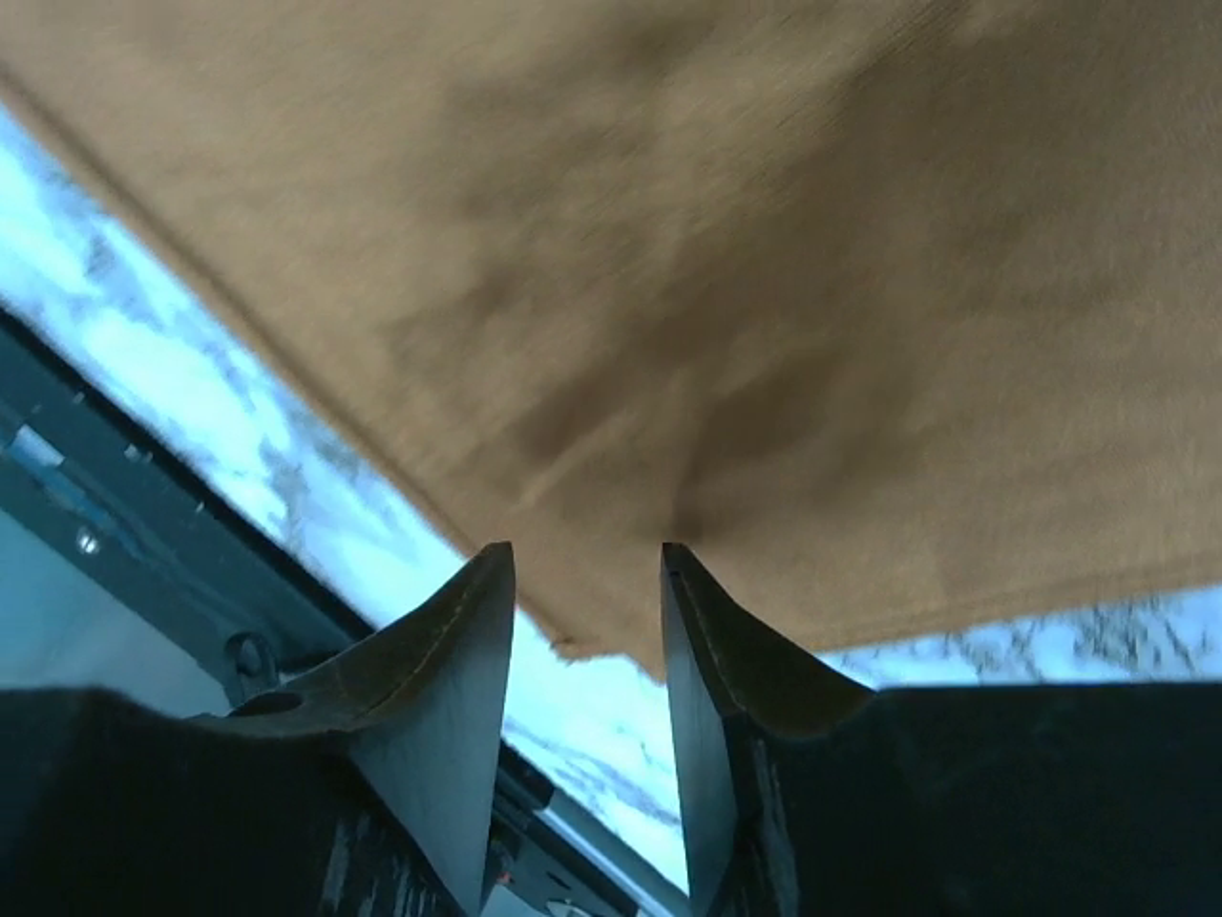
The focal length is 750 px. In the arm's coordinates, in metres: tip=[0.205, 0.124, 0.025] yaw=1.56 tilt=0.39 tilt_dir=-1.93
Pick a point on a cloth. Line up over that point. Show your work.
Cloth: pixel (825, 295)
Spot straight below the gripper: (617, 501)
Gap right in the picture ≈ 0.034 m
Gap up in the picture ≈ 0.057 m
Picture right, in the arm's axes = (cos(yaw), sin(yaw)) = (cos(1.56), sin(1.56)) = (0.011, 1.000)
Picture up, in the arm's axes = (-sin(yaw), cos(yaw)) = (-1.000, 0.011)
Move = gap right · picture right + gap up · picture up = 0.034 · (0.011, 1.000) + 0.057 · (-1.000, 0.011) = (-0.057, 0.035) m
Target = tip + move = (0.205, 0.124) + (-0.057, 0.035) = (0.148, 0.159) m
Length of the move = √((-0.057)² + 0.035²) = 0.067 m
Lined up before moving (within 0.02 m)? 0.067 ≥ 0.02, so no
